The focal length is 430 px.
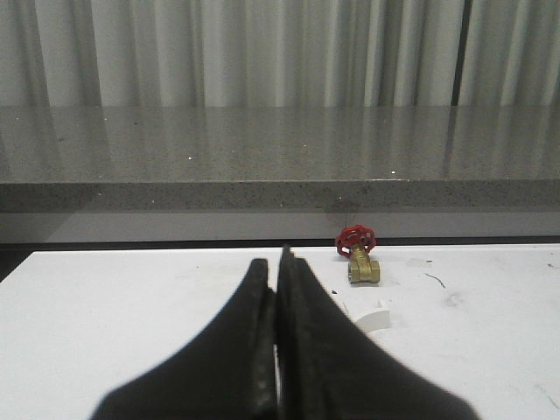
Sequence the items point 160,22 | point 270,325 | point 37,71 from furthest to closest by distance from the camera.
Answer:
point 37,71 → point 160,22 → point 270,325

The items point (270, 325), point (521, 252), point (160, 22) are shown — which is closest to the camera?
point (270, 325)

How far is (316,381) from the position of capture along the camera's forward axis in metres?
0.067

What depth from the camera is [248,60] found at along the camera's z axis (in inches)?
45.92

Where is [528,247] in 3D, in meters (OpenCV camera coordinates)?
(0.334, 0.076, 0.584)

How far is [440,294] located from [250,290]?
42.8 centimetres

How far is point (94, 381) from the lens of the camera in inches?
14.11

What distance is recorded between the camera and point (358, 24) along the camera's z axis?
112.1 cm

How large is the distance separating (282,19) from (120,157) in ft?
2.023

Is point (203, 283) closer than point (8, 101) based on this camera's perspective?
Yes

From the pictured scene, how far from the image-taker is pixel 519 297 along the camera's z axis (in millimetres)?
474

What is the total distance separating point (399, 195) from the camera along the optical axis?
1.861 ft

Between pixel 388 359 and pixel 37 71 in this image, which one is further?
pixel 37 71

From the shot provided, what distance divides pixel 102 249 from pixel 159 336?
217 millimetres

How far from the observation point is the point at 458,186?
562 mm

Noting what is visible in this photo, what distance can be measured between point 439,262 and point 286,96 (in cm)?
72.6

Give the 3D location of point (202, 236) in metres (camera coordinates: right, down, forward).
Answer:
(-0.108, 0.063, 0.590)

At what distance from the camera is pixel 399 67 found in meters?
1.145

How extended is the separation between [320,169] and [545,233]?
32.0 cm

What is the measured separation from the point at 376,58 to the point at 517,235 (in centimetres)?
67.7

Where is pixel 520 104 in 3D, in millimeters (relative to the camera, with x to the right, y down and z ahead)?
(649, -233, 1173)

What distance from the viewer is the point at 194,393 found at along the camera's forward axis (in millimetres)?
60

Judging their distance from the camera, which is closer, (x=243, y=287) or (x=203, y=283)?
(x=243, y=287)
